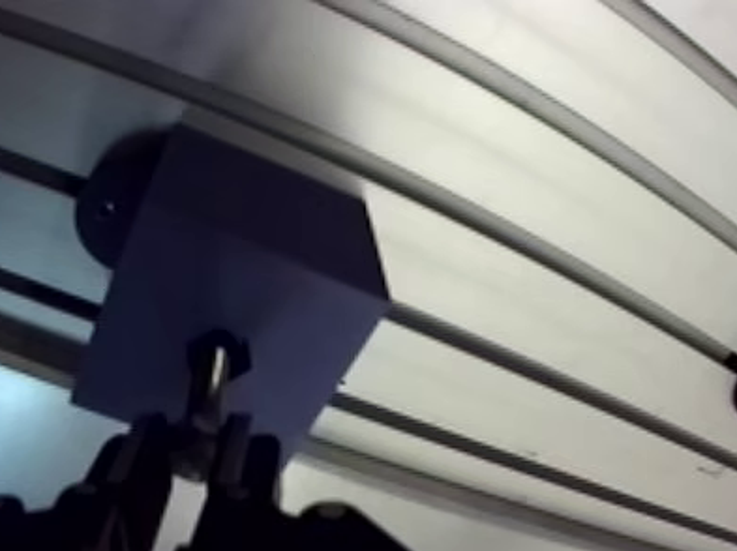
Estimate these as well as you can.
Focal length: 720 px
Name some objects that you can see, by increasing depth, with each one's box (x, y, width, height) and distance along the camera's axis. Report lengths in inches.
1. gray box: [73, 127, 317, 330], 7.5 in
2. black plastic part: [75, 131, 92, 139], 9.4 in

